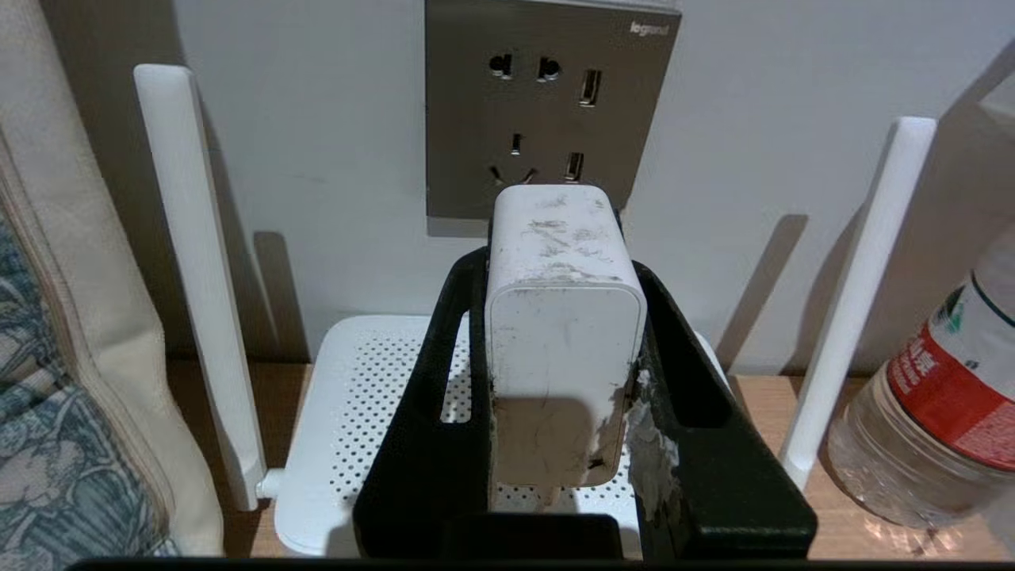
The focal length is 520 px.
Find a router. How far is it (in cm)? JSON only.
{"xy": [358, 412], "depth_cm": 22.2}
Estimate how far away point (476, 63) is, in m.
0.181
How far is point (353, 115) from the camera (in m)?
0.200
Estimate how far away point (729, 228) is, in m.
0.243
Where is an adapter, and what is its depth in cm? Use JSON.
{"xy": [563, 332], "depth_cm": 9.5}
